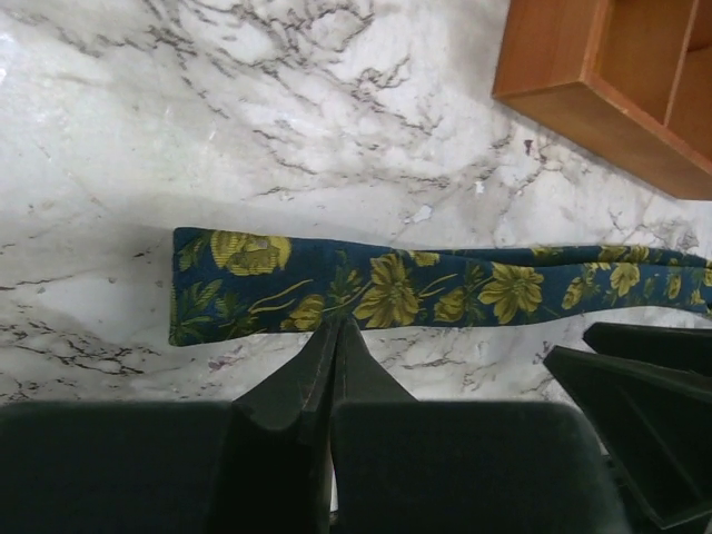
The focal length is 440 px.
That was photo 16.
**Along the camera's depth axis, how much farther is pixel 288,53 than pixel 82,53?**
1.4in

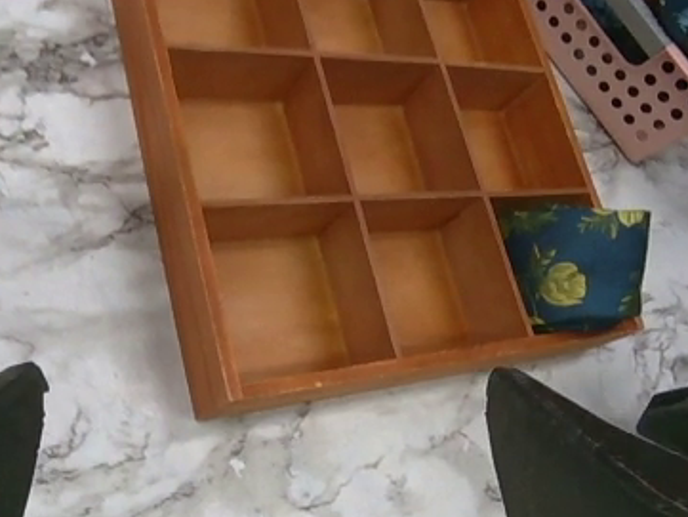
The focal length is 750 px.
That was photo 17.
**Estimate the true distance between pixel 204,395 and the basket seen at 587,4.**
15.1in

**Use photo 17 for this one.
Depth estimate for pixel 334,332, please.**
15.5in

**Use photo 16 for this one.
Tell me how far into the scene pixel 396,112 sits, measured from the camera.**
7.6in

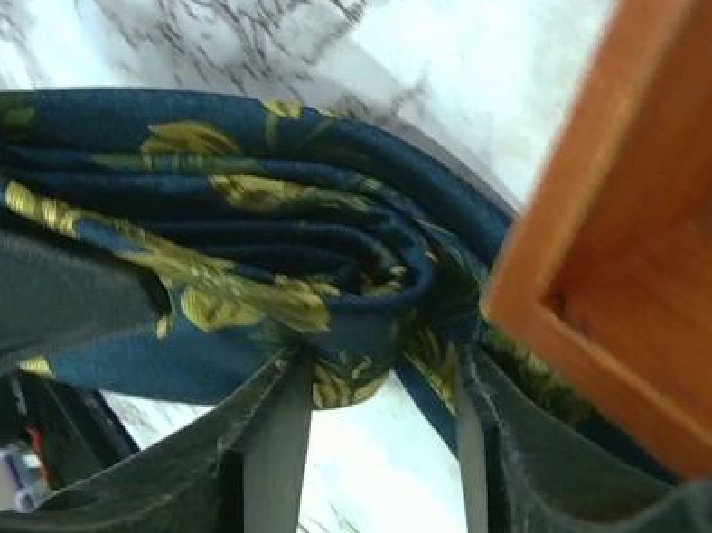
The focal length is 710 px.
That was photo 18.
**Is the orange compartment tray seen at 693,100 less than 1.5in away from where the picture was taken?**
no

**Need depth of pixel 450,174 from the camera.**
5.6in

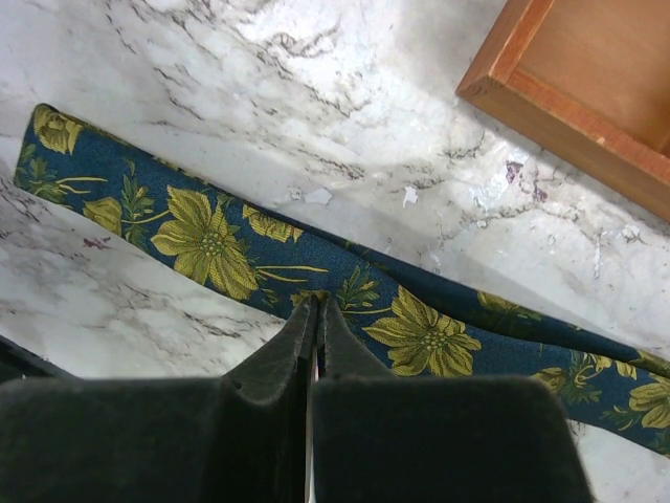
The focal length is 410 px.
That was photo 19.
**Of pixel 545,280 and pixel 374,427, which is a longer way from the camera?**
pixel 545,280

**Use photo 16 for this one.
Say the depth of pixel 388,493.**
1.2in

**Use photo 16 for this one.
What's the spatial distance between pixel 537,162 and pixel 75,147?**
9.1in

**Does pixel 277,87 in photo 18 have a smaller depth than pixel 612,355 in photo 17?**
yes

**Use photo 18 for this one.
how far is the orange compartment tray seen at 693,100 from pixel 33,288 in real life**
4.4in

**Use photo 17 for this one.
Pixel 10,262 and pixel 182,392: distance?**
3.9in

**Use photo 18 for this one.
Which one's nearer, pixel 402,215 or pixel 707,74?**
pixel 707,74

